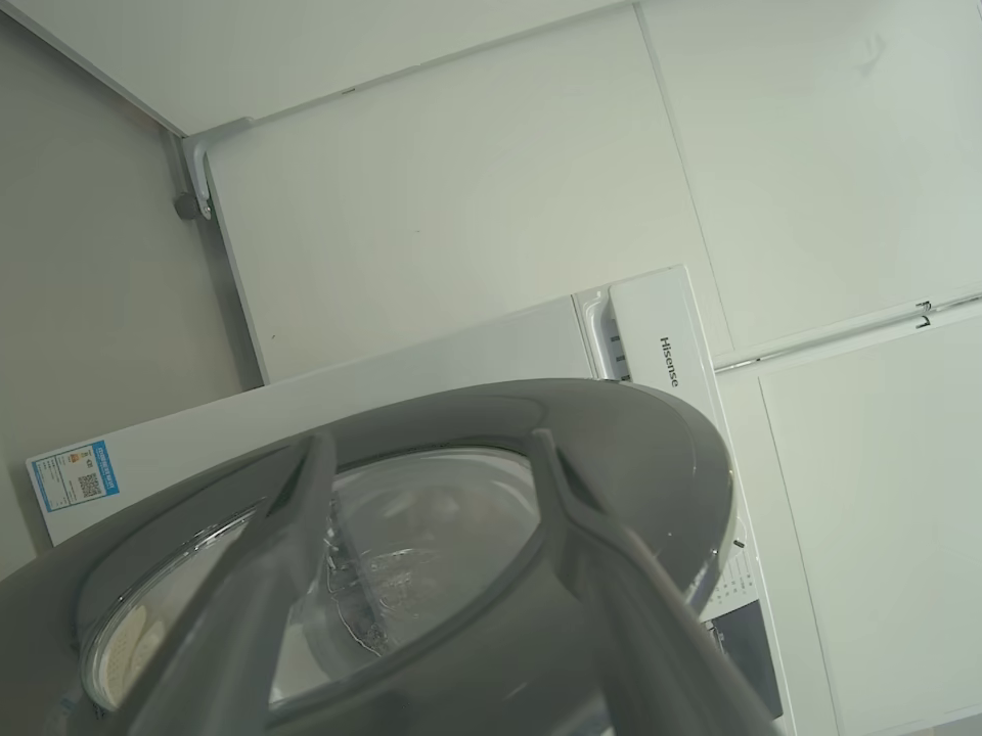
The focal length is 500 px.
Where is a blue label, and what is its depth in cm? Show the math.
Pixel: (74, 474)
Edges: (65, 451), (82, 503)
Apparent size = sqrt((82 - 65)**2 + (503 - 451)**2) = 55 px
Actual size ~ 5.8 cm
Distance from the camera = focal length * actual size / apparent size = 500 * 5.8 / 55 = 52.7 cm
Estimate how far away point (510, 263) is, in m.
0.958
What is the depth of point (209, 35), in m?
0.733
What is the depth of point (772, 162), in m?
0.901
